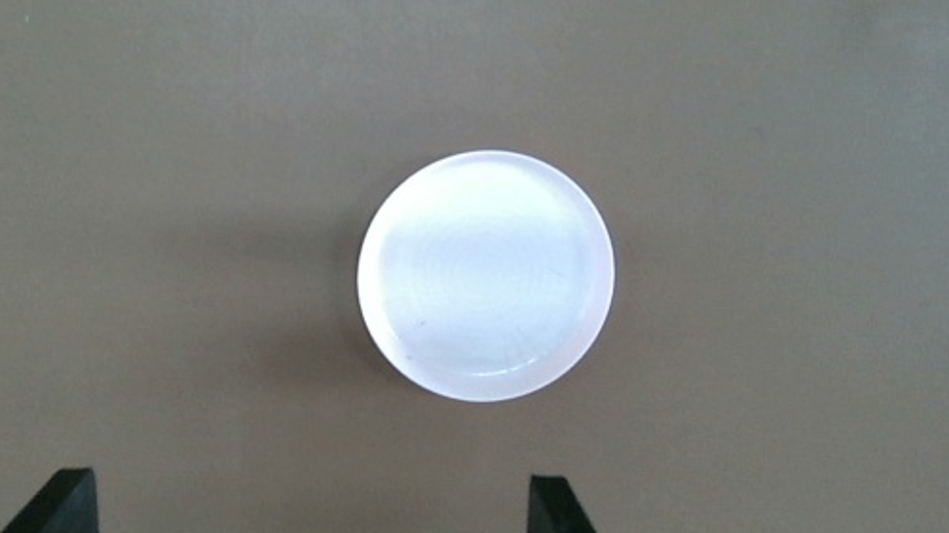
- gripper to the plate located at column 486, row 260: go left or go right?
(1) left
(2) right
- (2)
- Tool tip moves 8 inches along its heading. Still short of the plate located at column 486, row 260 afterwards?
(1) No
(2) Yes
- (2)
